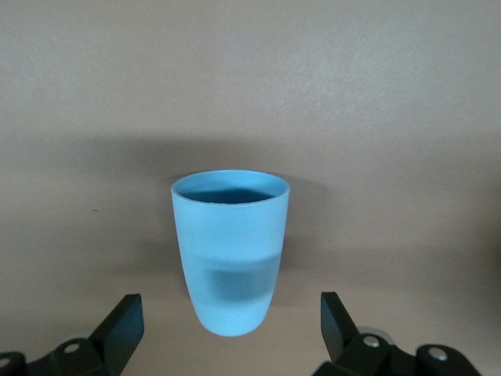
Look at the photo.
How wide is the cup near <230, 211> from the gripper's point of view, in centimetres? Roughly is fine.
7 centimetres
